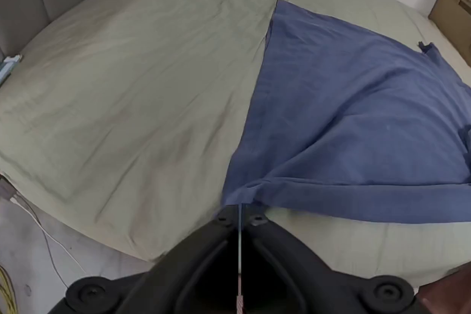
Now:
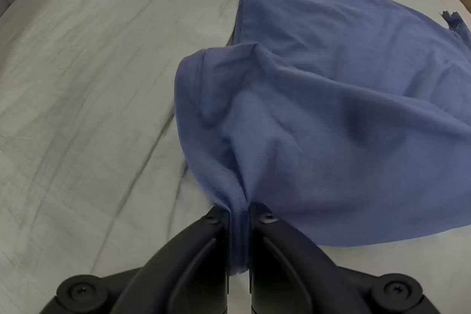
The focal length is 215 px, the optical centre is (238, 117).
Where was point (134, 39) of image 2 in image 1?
[210, 29]
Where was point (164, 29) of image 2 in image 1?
[228, 28]
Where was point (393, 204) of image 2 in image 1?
[356, 115]
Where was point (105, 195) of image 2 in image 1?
[194, 87]
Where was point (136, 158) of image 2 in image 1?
[215, 74]
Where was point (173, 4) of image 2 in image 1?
[232, 17]
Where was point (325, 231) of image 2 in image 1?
[314, 117]
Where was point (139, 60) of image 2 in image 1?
[215, 38]
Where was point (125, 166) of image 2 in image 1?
[208, 77]
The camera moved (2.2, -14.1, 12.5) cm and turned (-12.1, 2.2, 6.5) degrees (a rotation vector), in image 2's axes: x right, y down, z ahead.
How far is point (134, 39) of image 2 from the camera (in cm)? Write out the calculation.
In image 1: (210, 29)
Lens distortion: too large to triangulate
Depth ≈ 19.0 cm
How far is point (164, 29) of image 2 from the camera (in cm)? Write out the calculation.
In image 1: (228, 28)
Lens distortion: too large to triangulate
Depth ≈ 19.8 cm
